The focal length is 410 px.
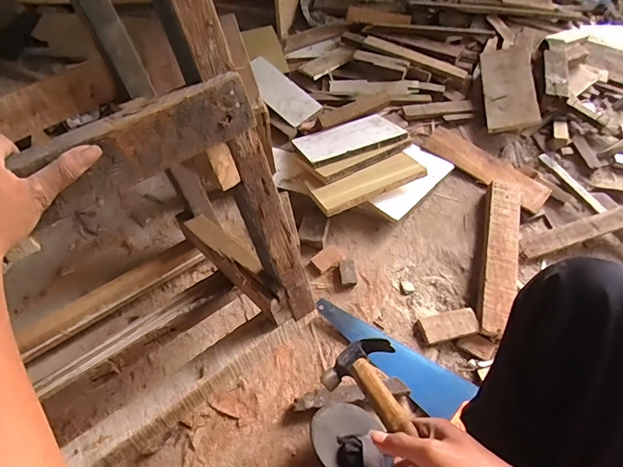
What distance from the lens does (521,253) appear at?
0.913m

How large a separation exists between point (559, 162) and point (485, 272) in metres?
0.431

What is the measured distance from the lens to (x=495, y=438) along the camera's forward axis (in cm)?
49.4

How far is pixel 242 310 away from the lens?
0.804m

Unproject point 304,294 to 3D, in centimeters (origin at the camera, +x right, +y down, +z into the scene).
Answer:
(-1.0, 8.9, 59.0)

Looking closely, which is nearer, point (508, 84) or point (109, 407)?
point (109, 407)

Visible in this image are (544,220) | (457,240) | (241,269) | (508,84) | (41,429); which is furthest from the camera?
(508,84)

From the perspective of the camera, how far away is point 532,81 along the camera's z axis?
109.9 centimetres

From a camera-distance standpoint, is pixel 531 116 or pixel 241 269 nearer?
pixel 241 269

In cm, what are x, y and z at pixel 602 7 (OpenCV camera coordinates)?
(103.7, -80.7, 145.9)

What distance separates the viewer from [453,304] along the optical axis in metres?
0.844

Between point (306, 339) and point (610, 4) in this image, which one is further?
point (610, 4)

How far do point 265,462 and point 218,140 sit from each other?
520 millimetres

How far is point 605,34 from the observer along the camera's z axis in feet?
4.414

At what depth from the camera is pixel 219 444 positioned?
2.198 ft

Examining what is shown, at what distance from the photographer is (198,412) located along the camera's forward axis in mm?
695

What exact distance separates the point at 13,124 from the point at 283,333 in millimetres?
529

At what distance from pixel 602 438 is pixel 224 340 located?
1.517 ft

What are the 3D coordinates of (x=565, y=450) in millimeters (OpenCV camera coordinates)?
(275, 235, 444)

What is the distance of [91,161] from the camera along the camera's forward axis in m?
0.339

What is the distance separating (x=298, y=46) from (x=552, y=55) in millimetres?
740

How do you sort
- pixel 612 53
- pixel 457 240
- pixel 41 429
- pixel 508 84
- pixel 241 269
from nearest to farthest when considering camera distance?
pixel 41 429, pixel 241 269, pixel 457 240, pixel 508 84, pixel 612 53

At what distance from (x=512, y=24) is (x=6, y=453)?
1.572 meters
